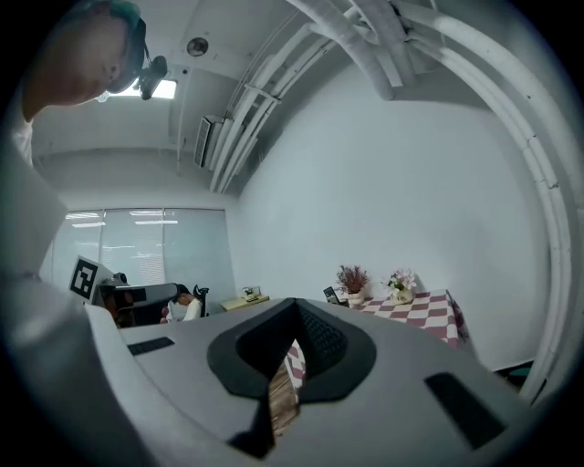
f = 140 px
<question>Find the real distance, not the image one, between the surface at x=310, y=251 and the remote @ x=328, y=295.</question>
<answer>0.56 meters.</answer>
<question>What is the distance between the surface at x=265, y=126 and the surface at x=399, y=318, measured point to point?</question>
<answer>2.53 meters.</answer>
<question>How far does the camera sit from the remote @ x=328, y=295?</question>
<answer>0.67 meters.</answer>
<question>Is the surface at x=399, y=318 or is the surface at x=415, y=240 the farther one from the camera?</question>
<answer>The surface at x=415, y=240.</answer>
<question>quick check: the surface at x=214, y=214 or the surface at x=310, y=251 closer to cam?</question>
<answer>The surface at x=310, y=251.</answer>
<question>For my depth test, please say which of the surface at x=248, y=130 and the surface at x=265, y=126 is the farther object.</question>
<answer>The surface at x=265, y=126.</answer>
<question>depth from camera for the surface at x=257, y=298</question>
<answer>1.82 meters.</answer>
<question>Could you work out the distance between the surface at x=415, y=240 and the surface at x=214, y=214?</question>
<answer>2.72 meters.</answer>
